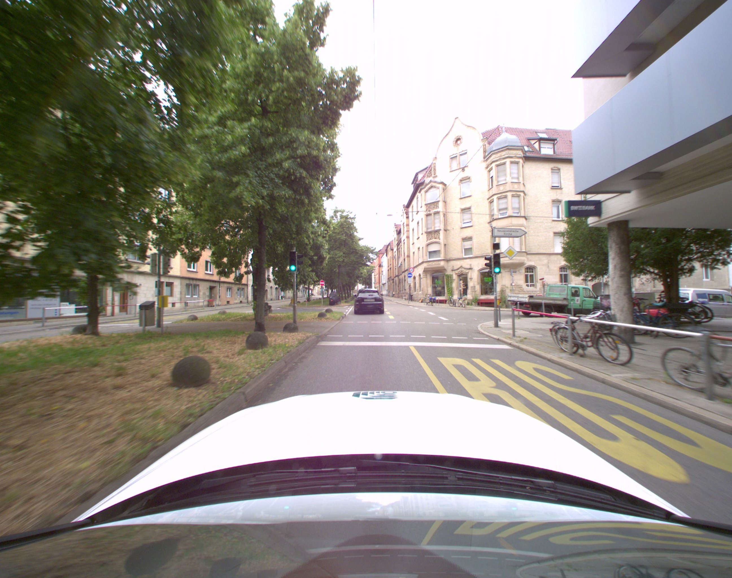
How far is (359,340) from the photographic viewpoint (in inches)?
328

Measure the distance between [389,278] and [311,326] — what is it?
58562mm

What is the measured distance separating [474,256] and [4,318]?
111ft

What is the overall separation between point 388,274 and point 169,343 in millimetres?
67513

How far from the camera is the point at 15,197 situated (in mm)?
3530

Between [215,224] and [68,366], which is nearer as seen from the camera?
[68,366]

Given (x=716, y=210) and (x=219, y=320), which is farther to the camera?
(x=219, y=320)

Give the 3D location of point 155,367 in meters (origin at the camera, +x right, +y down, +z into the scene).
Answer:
(-3.65, 1.33, 4.64)

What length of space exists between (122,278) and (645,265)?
14.6 meters

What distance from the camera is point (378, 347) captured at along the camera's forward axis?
723 cm

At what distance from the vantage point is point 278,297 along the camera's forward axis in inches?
2267

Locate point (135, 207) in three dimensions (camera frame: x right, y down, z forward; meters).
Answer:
(-3.63, -1.21, 4.21)

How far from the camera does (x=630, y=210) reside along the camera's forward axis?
6.85 m

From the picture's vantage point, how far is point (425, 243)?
32428 millimetres

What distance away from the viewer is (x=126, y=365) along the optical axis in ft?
14.3

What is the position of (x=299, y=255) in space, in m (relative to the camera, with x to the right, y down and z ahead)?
(-3.01, -1.33, 11.51)

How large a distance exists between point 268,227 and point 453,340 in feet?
22.4

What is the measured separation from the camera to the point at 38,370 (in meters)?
4.45

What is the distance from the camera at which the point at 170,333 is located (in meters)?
9.35

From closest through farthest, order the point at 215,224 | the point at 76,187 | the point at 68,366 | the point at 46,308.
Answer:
the point at 76,187
the point at 68,366
the point at 215,224
the point at 46,308

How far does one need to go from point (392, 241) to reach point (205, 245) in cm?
5668

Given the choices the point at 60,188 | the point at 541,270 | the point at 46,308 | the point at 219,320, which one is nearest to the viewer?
the point at 60,188

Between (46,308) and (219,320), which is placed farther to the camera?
(46,308)
